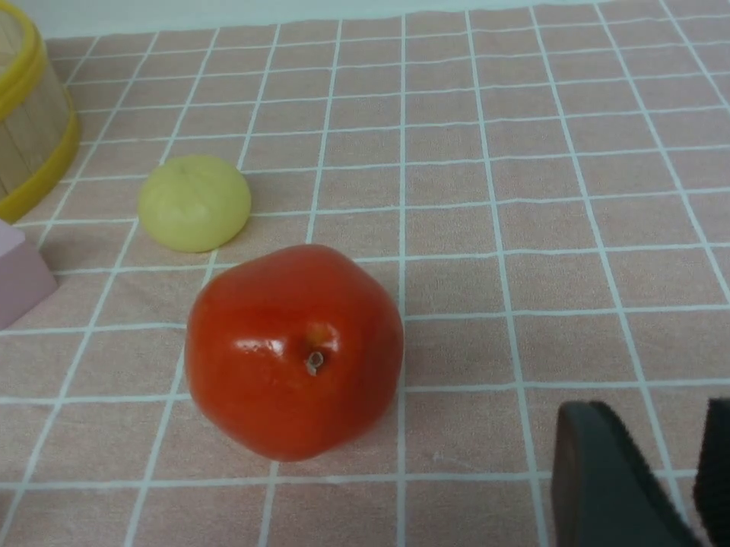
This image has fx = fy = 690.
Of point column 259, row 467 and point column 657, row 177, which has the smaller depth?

Point column 259, row 467 is in front.

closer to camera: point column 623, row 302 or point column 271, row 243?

Point column 623, row 302 is closer to the camera.

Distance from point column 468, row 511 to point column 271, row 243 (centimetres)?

Close to 17.6 centimetres.

